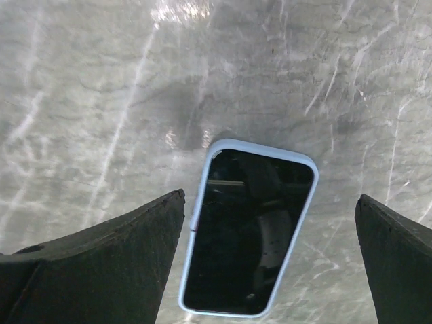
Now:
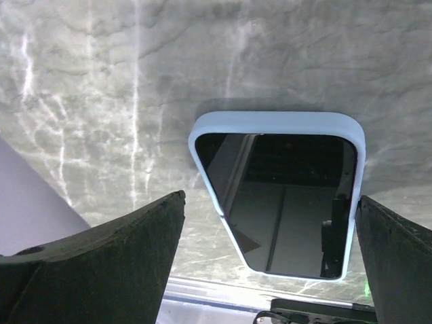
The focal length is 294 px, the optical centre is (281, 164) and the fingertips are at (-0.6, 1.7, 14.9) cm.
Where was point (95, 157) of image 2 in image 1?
[55, 197]
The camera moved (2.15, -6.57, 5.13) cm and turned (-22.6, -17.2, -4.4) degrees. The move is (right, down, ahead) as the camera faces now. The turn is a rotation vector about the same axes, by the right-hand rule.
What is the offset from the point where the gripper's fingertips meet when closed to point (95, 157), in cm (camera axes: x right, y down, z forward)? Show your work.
Match in image 1: (55, 197)
Lens distortion: small
Without the rotation = (55, 197) rotated by (22.6, 17.2, 4.4) degrees = (169, 69)
Parallax in y = 69 - 157 = -88 px
Pixels from centre = 69 - 164 = -95 px
Depth = (focal length * move down - pixels from centre * move ahead) / parallax = (294 * (-6.57) - (-95) * 5.13) / (-88) = (-1931.58 - (-487.35)) / (-88) = -1444.23 / (-88) = 16.4 cm
Right of the camera = (x - centre x) * depth / focal length = (95 - 281) * 16.4 / 294 = -10.4 cm
Down from the camera = (y - centre y) * depth / focal length = (157 - 164) * 16.4 / 294 = -0.4 cm
From the fingertips = (right, down, depth) - fingertips = (-10.4, -0.4, 16.4) - (-0.6, 1.7, 14.9) = (-9.8, -2.1, 1.5) cm
Between the fingers? no
